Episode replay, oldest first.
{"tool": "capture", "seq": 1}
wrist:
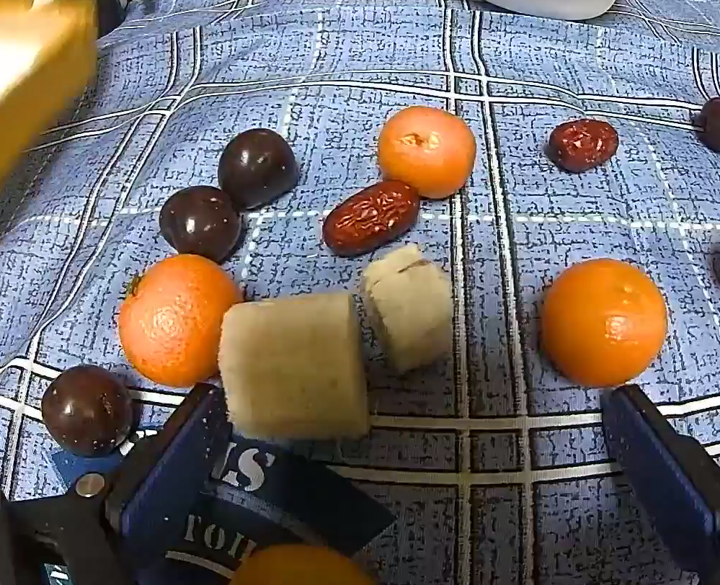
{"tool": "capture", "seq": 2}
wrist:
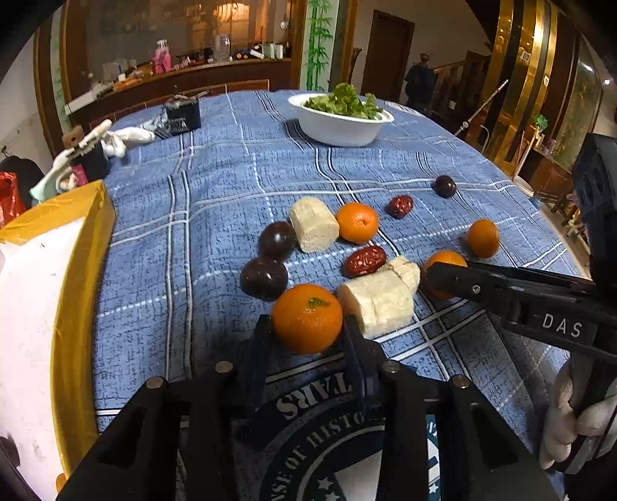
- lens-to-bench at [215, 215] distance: 18.0 cm
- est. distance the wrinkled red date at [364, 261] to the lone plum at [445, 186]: 17.4 cm
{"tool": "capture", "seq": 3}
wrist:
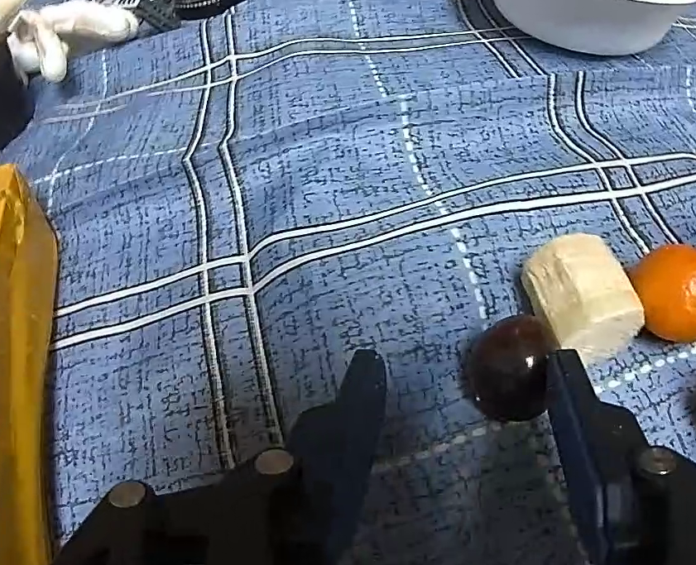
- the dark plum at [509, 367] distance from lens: 12.0 cm
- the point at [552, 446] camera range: 12.6 cm
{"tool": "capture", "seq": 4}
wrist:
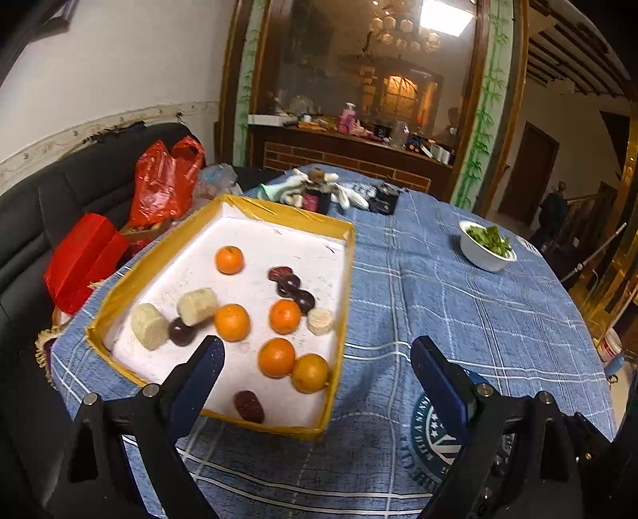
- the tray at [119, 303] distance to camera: 19.2 cm
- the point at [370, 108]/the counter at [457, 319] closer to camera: The counter at [457, 319]
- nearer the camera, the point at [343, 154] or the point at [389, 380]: The point at [389, 380]
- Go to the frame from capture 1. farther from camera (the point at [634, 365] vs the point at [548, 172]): The point at [548, 172]
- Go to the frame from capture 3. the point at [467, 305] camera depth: 15.3 cm
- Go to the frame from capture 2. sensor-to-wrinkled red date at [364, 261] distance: 14.9 cm
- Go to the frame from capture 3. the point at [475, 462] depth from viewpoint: 12.6 cm
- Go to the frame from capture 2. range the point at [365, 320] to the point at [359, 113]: 30.2 cm
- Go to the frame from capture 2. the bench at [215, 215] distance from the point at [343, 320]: 13.1 cm
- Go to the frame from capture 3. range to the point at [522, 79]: 21.8 cm
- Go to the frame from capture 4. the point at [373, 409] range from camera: 17.5 cm
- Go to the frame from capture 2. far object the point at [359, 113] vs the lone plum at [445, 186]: The point at [359, 113]
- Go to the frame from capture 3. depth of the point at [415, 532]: 11.7 cm
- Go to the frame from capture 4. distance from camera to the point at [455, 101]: 99.1 cm
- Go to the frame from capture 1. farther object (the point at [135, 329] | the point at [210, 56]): The point at [210, 56]
